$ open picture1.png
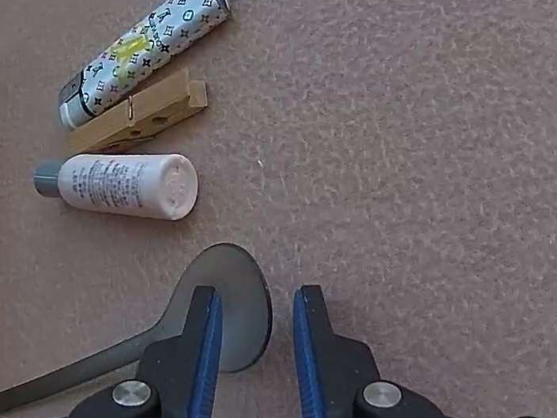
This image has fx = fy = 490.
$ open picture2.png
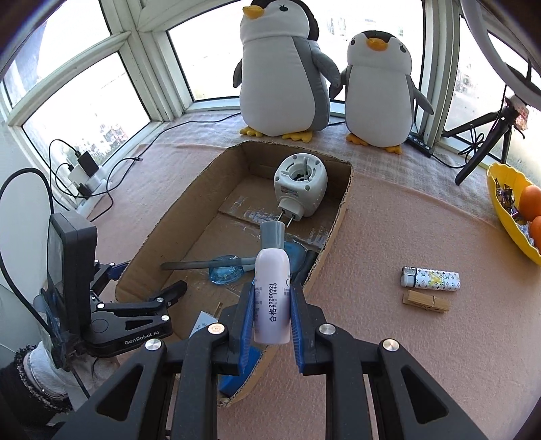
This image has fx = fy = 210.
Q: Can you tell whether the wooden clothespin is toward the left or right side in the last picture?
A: right
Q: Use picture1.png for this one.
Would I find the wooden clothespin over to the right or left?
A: left
